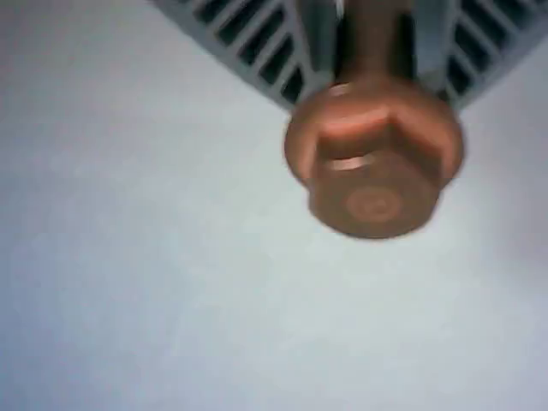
**Does pixel (86, 276) lie farther from the camera than pixel (169, 129)? Format: JSON**
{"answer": true}

**How far off is pixel (113, 156) from whoever took this picture? I need it in centimeters. No need to be exact. Format: JSON**
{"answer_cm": 15}

**i need the depth for pixel (157, 167)
I need it in centimeters. No need to be exact. Format: JSON**
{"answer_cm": 16}

